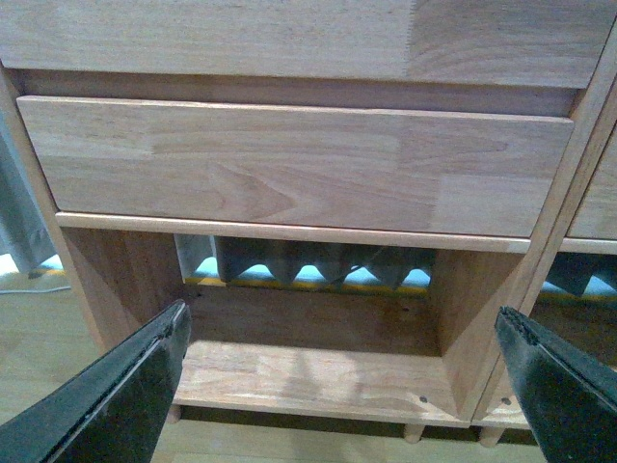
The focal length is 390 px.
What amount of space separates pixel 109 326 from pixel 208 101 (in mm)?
405

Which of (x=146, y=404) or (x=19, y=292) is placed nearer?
(x=146, y=404)

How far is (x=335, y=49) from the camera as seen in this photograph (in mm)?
329

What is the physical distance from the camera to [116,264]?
59.1cm

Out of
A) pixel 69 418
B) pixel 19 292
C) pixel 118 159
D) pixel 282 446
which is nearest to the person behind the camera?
pixel 69 418

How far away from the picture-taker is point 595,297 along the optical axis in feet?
2.916

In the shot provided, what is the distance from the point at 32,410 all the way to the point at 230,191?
36.1 centimetres

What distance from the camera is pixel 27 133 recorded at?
1.297ft

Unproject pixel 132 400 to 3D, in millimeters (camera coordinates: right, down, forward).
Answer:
(-34, 32, 74)

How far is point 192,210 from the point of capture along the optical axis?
17.01 inches

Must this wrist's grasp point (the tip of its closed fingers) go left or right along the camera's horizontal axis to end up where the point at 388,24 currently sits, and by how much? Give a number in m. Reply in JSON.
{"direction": "right", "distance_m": 0.058}

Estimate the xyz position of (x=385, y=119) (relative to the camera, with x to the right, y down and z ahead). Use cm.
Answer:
(7.2, -11.0, 35.9)

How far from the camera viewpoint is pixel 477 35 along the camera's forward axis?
31.7cm

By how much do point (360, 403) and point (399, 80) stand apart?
0.512 m

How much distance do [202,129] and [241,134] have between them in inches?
1.51

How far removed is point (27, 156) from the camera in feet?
1.345

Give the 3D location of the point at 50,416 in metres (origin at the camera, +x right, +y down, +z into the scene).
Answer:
(-0.042, 0.029, 0.062)

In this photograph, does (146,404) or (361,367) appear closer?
(146,404)

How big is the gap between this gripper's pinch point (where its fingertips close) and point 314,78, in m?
0.297

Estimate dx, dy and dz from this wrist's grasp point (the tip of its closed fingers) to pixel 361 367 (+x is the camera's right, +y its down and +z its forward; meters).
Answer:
(0.088, 0.216, 0.601)

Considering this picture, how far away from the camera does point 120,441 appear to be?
7.2cm

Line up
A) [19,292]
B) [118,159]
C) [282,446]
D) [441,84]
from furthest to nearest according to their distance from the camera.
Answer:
[19,292], [282,446], [118,159], [441,84]

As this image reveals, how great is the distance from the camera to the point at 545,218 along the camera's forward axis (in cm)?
40.7

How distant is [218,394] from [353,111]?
517mm

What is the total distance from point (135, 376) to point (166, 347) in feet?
0.037

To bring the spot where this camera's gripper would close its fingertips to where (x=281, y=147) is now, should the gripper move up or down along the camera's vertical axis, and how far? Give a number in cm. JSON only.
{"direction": "up", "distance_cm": 11.1}

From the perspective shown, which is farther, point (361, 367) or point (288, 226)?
point (361, 367)
